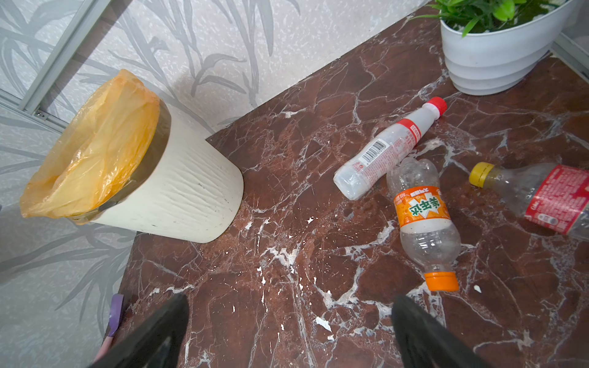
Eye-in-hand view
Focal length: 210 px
Can you see an orange-label bottle? (yes/no) Yes.
At what distance from the camera does the spot at pixel (x=79, y=44) appear, in cm? 48.6 cm.
dist the red-cap bottle at pixel (x=382, y=153) to the spot at pixel (x=209, y=288), in cm? 44.0 cm.
